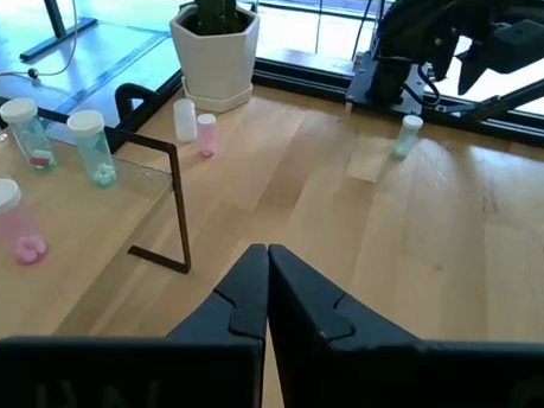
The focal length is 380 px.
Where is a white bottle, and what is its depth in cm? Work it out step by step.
Position in the image: (185, 119)
Edge pixels: (182, 98), (187, 141)
Size in pixels = √((187 - 182)² + (141 - 98)²) = 43 px
Actual size ≈ 6.6 cm
Distance from the camera = focal length × actual size / size in pixels = 380 × 6.6 / 43 = 58.3 cm
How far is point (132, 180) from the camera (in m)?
0.337
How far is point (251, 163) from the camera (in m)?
0.583
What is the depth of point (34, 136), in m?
0.329
